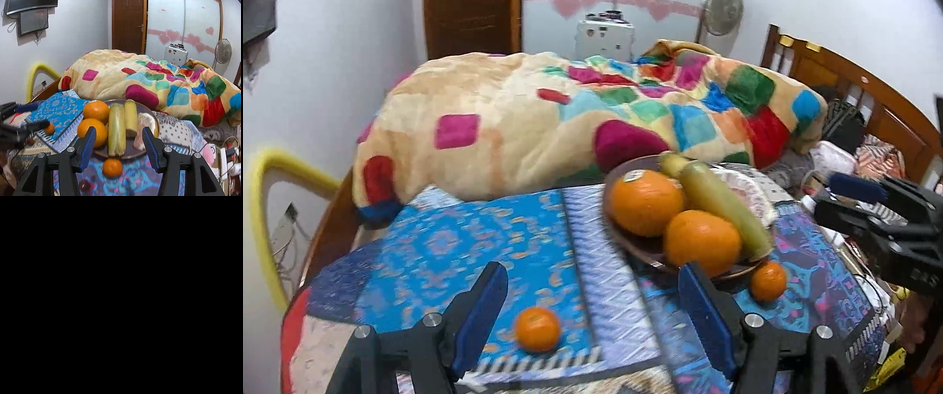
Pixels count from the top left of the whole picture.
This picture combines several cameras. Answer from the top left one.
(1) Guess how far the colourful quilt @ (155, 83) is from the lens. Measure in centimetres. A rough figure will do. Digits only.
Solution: 55
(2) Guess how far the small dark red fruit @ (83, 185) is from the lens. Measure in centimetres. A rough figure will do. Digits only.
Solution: 13
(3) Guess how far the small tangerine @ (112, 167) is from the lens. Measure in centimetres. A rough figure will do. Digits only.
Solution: 15
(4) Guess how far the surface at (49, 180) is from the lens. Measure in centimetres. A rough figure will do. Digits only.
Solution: 4
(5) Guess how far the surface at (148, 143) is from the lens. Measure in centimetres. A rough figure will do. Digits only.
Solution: 9
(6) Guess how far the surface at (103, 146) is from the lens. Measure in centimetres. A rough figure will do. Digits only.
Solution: 20
